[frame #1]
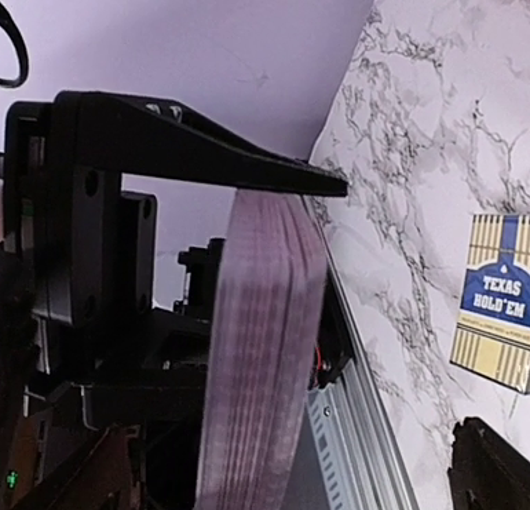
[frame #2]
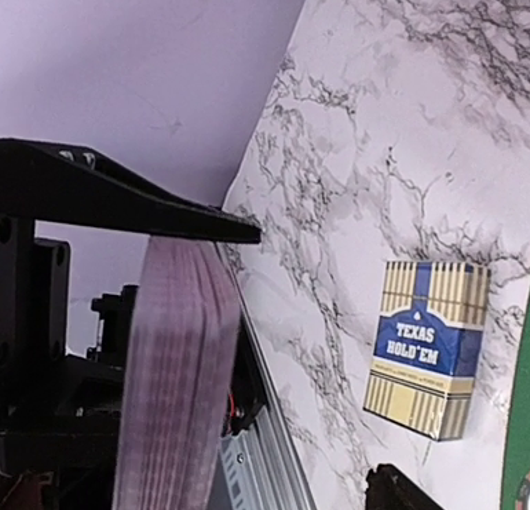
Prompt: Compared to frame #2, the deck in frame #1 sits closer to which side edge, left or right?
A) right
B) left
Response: A

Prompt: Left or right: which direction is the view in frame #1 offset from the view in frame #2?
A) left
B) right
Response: A

